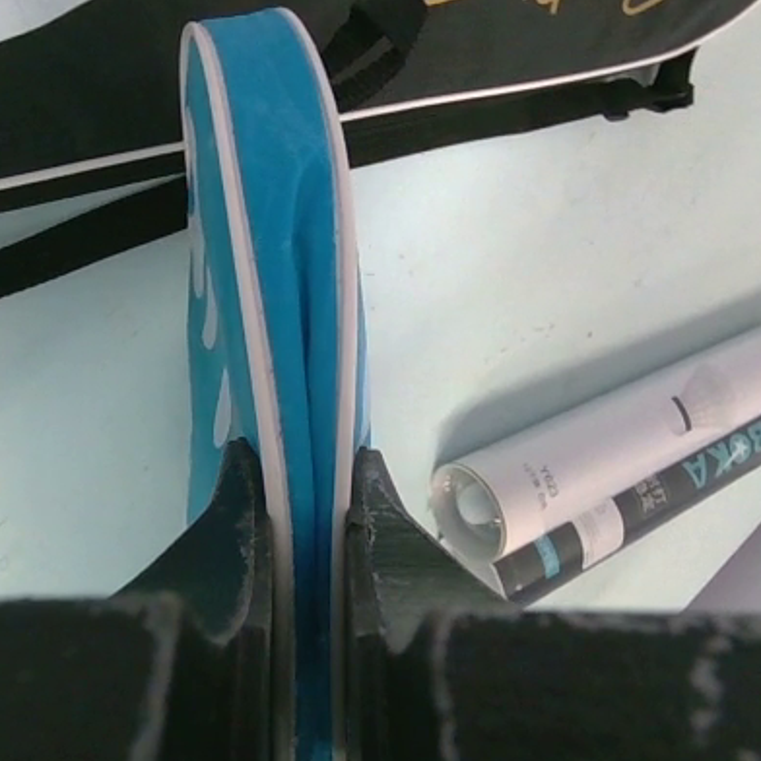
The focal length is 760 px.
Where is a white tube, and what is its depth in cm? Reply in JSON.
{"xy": [521, 486], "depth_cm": 45.0}
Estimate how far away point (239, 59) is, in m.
0.138
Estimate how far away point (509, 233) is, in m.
0.420
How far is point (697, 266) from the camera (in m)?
0.557
